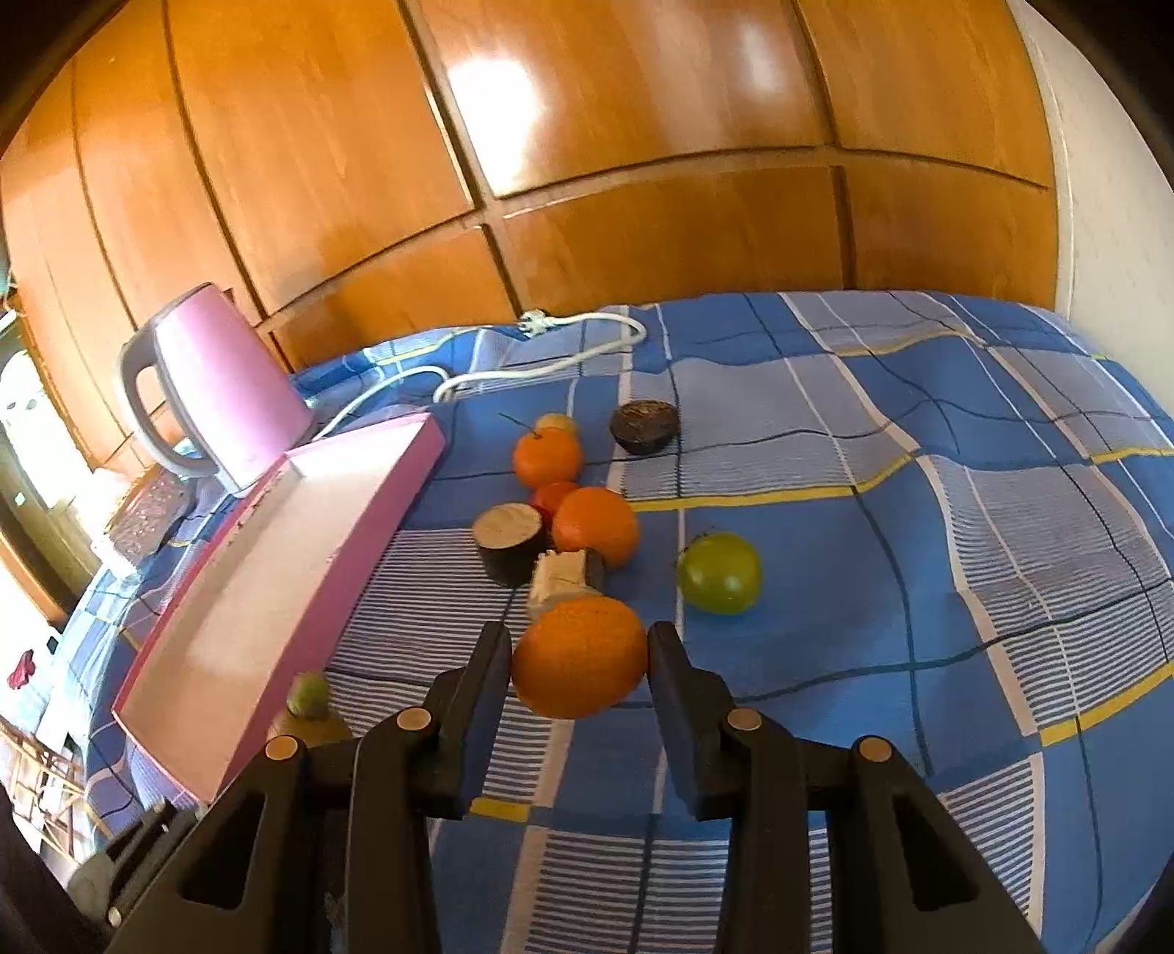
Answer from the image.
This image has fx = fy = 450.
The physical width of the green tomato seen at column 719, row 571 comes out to 1.3 inches.
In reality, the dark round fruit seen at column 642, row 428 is 1.7 inches wide.
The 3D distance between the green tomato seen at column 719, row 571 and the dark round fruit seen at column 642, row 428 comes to 4.9 inches.
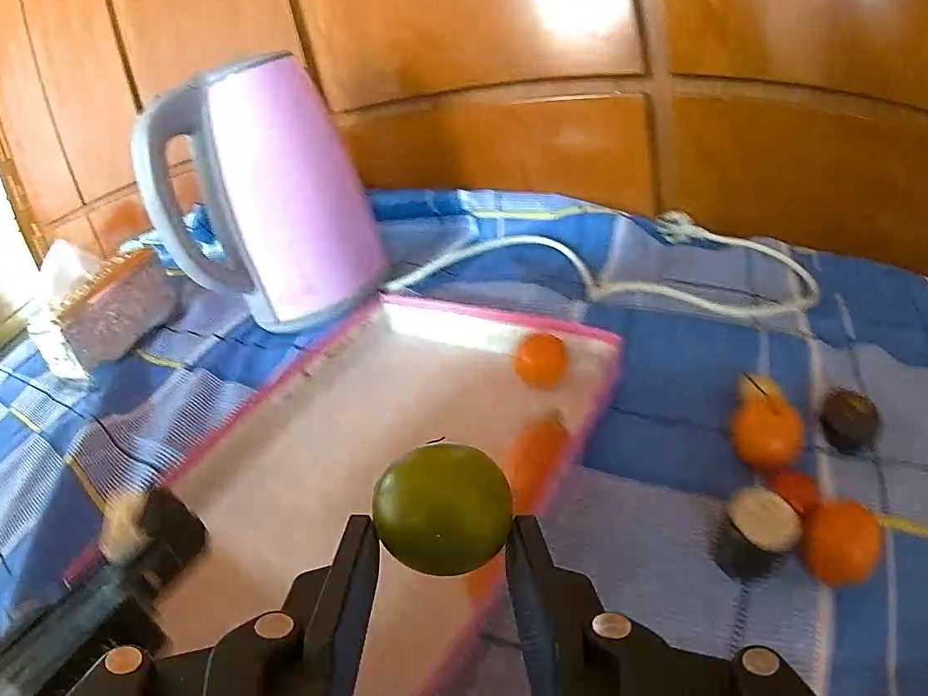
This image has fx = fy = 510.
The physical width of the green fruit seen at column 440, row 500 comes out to 1.3 inches.
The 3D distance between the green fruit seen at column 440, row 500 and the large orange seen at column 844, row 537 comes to 7.0 inches.
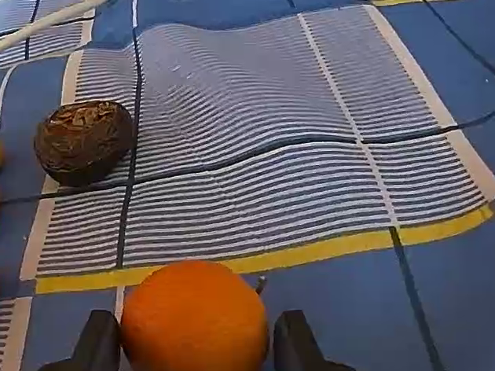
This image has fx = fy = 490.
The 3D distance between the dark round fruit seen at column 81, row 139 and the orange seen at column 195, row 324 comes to 4.3 inches.
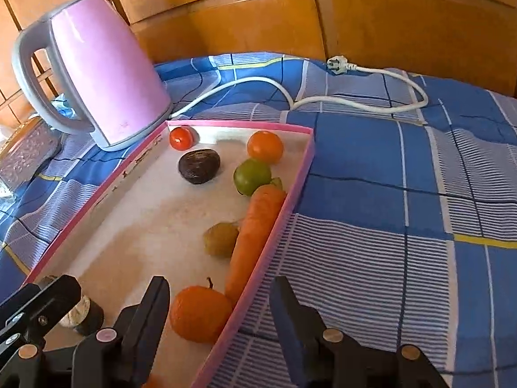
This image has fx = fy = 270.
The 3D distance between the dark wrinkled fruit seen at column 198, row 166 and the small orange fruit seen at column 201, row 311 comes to 5.9 inches.
